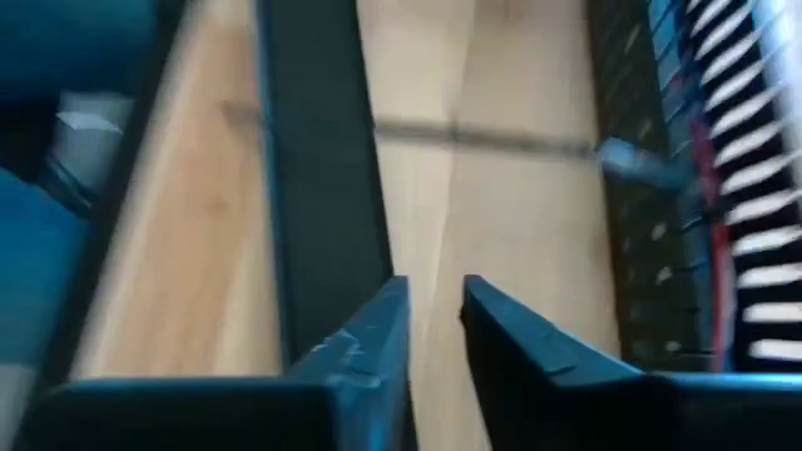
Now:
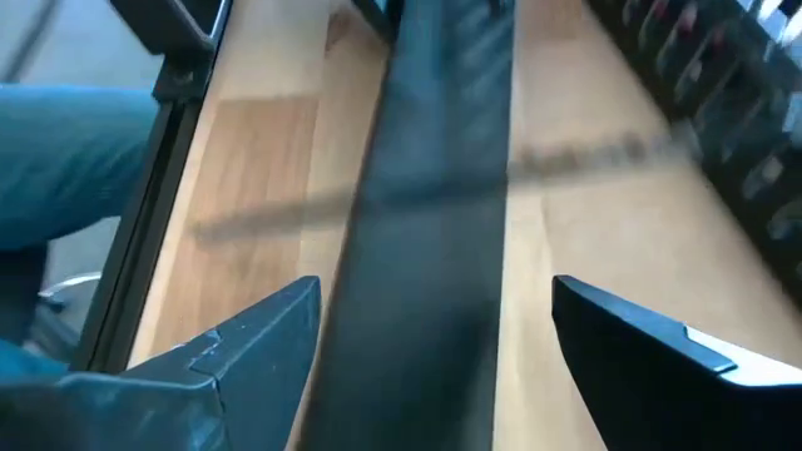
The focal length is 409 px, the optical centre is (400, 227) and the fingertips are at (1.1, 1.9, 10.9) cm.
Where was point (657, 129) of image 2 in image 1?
[589, 132]
